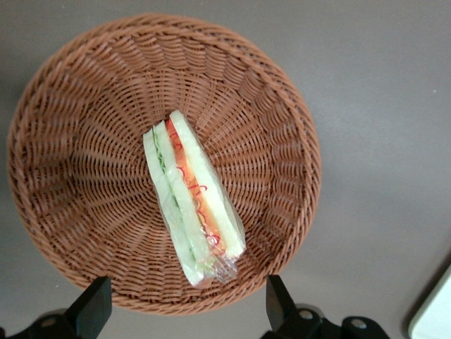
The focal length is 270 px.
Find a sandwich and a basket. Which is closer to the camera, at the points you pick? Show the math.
Sandwich: pixel (194, 205), depth ≈ 21.5 cm
Basket: pixel (84, 177), depth ≈ 29.4 cm
Comparison: 21.5 < 29.4
Closer: sandwich
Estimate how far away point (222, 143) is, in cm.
29.1
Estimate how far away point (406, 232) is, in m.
0.350
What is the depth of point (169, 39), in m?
0.235
